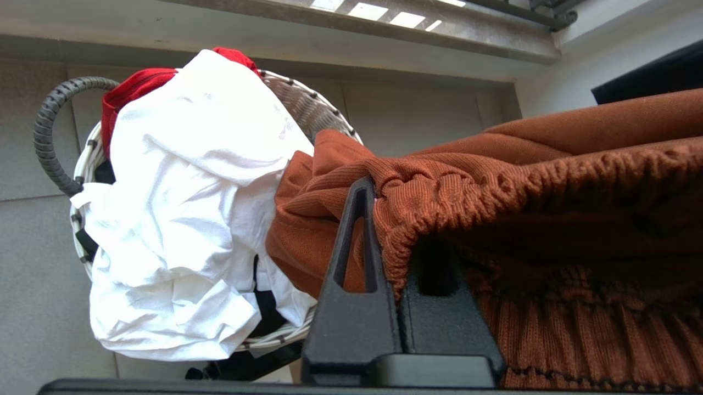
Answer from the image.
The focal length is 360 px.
Input: Which is the far one, the spot at (449, 97) or the spot at (81, 197)?
(a) the spot at (81, 197)
(b) the spot at (449, 97)
Output: b
Input: Who's farther from the camera here, the spot at (379, 92) or the spot at (29, 18)?
(a) the spot at (379, 92)
(b) the spot at (29, 18)
Output: a
Input: Distance from the spot at (379, 92) to the spot at (29, 18)?
(a) 17 inches
(b) 32 inches
(c) 59 inches
Output: b
Input: The spot at (51, 73) is how far from the camera?
(a) 27 inches
(b) 93 inches
(c) 50 inches
(d) 14 inches
Output: a
Input: I'd like to know which is nearer the camera: the spot at (401, 104) or the spot at (195, 340).
(a) the spot at (401, 104)
(b) the spot at (195, 340)
Output: b
Input: Not the pixel distance, the real one: how far is the spot at (449, 97) from the spot at (401, 104)?
(a) 9 inches
(b) 13 inches
Output: a
